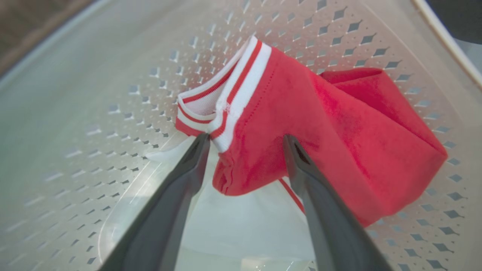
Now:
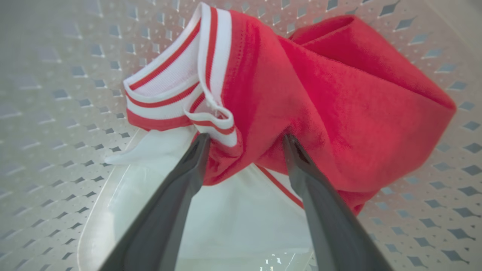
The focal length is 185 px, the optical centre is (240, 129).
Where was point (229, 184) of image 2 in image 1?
[245, 193]
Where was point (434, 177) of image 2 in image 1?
[420, 215]
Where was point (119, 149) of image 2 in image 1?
[157, 146]
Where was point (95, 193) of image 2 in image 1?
[128, 182]
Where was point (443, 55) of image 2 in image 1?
[440, 119]
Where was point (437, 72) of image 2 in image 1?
[433, 130]
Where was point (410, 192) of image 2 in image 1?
[399, 225]
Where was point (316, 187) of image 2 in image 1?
on the gripper
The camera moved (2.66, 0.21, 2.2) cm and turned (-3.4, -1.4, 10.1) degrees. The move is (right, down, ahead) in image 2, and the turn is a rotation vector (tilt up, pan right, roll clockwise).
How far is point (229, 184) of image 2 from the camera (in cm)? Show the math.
Same point in image 1: (245, 193)
Lens distortion: small
With the camera's turn undone = (245, 193) rotated by (3.4, 1.4, -10.1) degrees = (259, 179)
Shift in x = 259 - 229 = 30 px
Pixels from centre = 259 - 240 = 19 px
Depth = (focal length * move right - pixels from centre * move ahead) / shift = (185 * 2.66 - 19 * 2.2) / 30 = (492.1 - 41.8) / 30 = 450.3 / 30 = 15.0 cm
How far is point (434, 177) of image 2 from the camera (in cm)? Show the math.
Same point in image 1: (420, 215)
Lens distortion: too large to triangulate
Depth by eye: about 11.8 cm
